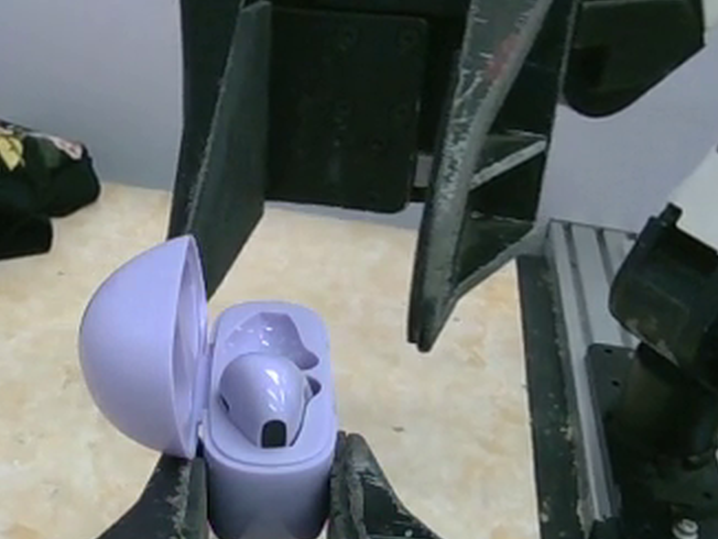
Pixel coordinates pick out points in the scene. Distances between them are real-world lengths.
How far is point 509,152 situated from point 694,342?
1.041 feet

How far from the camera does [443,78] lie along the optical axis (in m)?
0.216

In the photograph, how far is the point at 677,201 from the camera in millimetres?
491

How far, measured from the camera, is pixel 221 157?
7.05 inches

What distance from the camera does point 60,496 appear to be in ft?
1.496

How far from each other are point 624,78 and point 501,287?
0.427 meters

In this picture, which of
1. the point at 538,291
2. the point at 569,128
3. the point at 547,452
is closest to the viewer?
the point at 547,452

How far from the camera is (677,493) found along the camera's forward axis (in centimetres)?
51.5

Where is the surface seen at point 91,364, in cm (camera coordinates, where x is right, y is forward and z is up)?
(-3.9, 12.1, -1.4)

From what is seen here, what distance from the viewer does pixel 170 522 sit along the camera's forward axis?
0.098 meters

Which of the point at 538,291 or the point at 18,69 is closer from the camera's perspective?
the point at 538,291

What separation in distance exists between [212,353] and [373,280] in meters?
0.568

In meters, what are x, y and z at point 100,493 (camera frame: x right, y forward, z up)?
(-0.145, 0.462, -0.126)

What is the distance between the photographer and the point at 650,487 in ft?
1.698

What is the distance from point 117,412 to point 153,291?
19 millimetres

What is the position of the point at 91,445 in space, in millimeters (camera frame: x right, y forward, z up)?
(-159, 493, -105)

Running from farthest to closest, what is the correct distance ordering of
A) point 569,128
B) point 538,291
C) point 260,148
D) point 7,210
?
point 569,128 → point 538,291 → point 7,210 → point 260,148

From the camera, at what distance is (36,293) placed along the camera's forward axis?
62.4 centimetres

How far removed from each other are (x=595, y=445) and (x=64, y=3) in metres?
0.593

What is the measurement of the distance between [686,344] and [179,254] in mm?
402

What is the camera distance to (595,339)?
667 mm

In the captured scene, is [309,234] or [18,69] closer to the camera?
[309,234]

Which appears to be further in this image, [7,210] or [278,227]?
[278,227]
